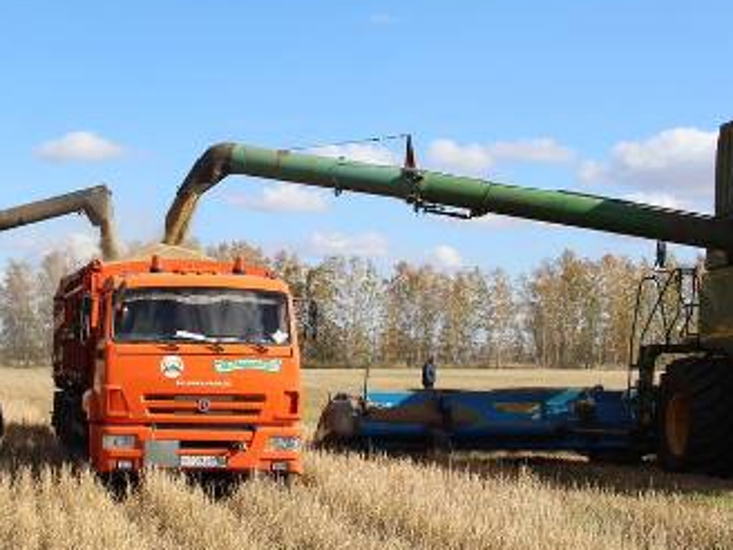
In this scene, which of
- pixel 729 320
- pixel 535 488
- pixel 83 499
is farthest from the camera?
pixel 729 320

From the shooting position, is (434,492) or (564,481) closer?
(434,492)

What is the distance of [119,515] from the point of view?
923 cm

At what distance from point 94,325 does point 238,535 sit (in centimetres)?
476

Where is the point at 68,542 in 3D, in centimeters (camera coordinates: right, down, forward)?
(-180, 161, 775)

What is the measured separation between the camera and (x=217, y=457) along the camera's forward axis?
11426 millimetres

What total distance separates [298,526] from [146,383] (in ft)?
10.1

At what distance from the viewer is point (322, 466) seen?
1313cm

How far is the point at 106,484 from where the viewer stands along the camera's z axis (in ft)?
38.8

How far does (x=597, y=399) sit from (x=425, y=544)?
27.3 feet

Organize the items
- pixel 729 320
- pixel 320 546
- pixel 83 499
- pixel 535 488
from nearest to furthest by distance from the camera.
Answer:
pixel 320 546
pixel 83 499
pixel 535 488
pixel 729 320

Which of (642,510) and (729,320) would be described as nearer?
(642,510)

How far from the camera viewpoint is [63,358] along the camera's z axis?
16261 millimetres

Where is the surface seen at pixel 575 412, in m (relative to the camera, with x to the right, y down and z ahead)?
(2.49, 1.65, 15.95)

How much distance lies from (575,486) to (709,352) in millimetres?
3451

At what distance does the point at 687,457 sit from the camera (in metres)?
14.8

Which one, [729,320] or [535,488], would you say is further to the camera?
[729,320]

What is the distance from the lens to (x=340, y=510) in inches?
384

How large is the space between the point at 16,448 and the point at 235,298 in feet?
16.7

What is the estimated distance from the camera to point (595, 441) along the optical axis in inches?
627

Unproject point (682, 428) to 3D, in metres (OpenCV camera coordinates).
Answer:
(3.52, 1.72, 15.04)

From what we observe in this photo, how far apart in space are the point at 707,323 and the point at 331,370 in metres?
57.5

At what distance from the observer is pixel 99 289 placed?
42.0 ft
